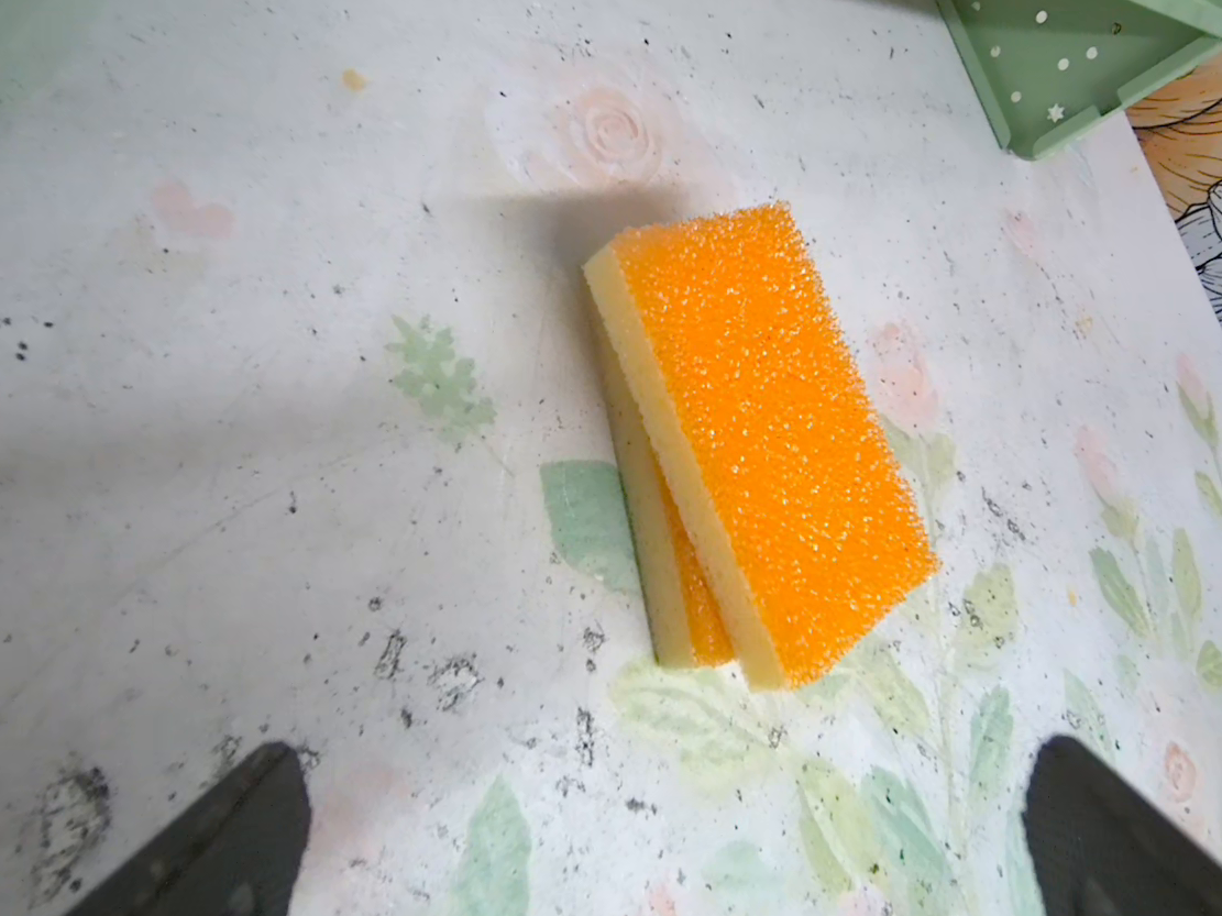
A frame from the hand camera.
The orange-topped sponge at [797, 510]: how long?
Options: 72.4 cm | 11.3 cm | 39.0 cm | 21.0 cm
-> 11.3 cm
